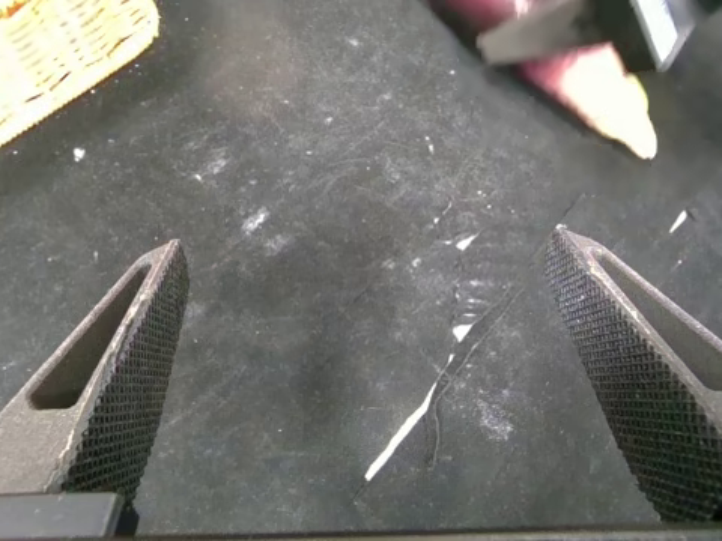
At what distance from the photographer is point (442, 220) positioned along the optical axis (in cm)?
25.6

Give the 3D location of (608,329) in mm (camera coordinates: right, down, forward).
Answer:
(50, 12, 102)

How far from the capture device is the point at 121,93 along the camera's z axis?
23.6 centimetres

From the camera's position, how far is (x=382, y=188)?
254 mm

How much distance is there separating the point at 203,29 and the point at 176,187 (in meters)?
0.096

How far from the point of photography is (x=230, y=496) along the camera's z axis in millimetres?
194

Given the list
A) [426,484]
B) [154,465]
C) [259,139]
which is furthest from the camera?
[259,139]

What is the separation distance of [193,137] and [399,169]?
0.107m

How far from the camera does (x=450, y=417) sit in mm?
226

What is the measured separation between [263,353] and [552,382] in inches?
5.52

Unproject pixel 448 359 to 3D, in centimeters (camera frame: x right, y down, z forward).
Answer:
(4.1, 4.2, 23.4)

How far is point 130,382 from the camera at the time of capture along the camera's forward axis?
0.261 feet

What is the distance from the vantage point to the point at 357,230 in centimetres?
24.3

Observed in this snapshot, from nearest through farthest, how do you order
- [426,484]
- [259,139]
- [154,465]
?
[154,465] → [426,484] → [259,139]

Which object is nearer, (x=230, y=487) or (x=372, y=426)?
(x=230, y=487)

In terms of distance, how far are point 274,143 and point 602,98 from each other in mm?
181

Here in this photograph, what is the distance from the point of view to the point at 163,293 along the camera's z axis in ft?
0.314

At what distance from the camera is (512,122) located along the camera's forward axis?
28.5 cm

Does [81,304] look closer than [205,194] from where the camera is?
Yes

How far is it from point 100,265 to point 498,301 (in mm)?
190

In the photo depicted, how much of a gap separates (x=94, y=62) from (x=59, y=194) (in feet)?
0.221

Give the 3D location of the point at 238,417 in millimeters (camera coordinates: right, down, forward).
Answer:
(-52, 62, 204)

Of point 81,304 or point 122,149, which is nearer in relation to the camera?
point 81,304
